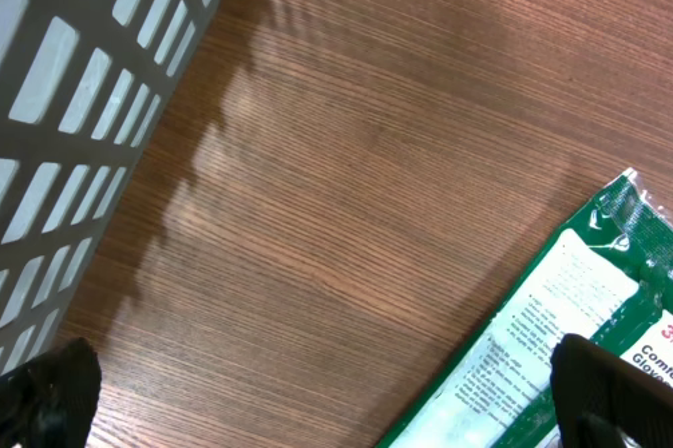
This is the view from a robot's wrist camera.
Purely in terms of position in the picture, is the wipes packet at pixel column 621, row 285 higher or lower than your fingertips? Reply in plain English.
The wipes packet at pixel column 621, row 285 is higher in the picture.
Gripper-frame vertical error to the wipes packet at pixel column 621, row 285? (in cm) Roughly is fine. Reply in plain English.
For the arm to point straight at the wipes packet at pixel column 621, row 285, its up/down shift in the gripper's frame is 8 cm down.
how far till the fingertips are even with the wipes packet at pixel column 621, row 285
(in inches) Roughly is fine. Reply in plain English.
Along where the gripper points, the separation between its tips and the wipes packet at pixel column 621, row 285 is 5 in.
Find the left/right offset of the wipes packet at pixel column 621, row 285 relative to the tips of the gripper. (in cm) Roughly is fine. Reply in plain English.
Measured sideways from the fingers, the position of the wipes packet at pixel column 621, row 285 is 17 cm right.
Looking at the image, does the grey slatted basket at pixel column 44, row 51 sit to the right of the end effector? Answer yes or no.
no
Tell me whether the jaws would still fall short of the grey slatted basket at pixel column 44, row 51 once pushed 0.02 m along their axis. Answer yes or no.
yes
